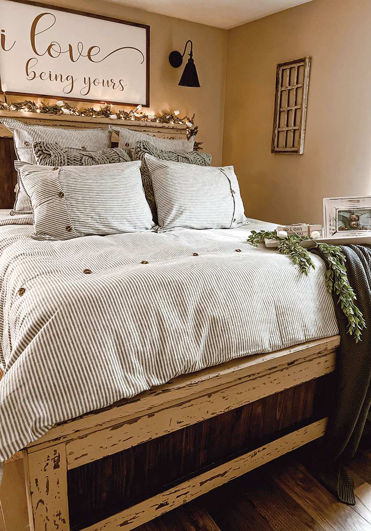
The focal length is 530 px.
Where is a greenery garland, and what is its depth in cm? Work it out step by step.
Location: (331, 274)
Edge pixels: (251, 230), (365, 323)
Apparent size = sqrt((365 - 251)^2 + (323 - 230)^2) = 147 px
Actual size ≈ 65.8 cm
Distance from the camera = focal length * actual size / apparent size = 530 * 65.8 / 147 = 237.2 cm
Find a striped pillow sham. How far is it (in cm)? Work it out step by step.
Location: (85, 199)
Edge pixels: (29, 197), (147, 203)
Apparent size = sqrt((147 - 29)^2 + (203 - 197)^2) = 118 px
Actual size ≈ 62.4 cm
Distance from the camera = focal length * actual size / apparent size = 530 * 62.4 / 118 = 280.3 cm
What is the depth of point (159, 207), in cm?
302.0
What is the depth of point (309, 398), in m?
2.43
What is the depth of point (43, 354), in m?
1.82
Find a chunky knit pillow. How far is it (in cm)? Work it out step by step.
Location: (75, 158)
Edge pixels: (34, 153), (130, 159)
Apparent size = sqrt((130 - 34)^2 + (159 - 153)^2) = 96 px
Actual size ≈ 55.5 cm
Distance from the camera = focal length * actual size / apparent size = 530 * 55.5 / 96 = 306.4 cm
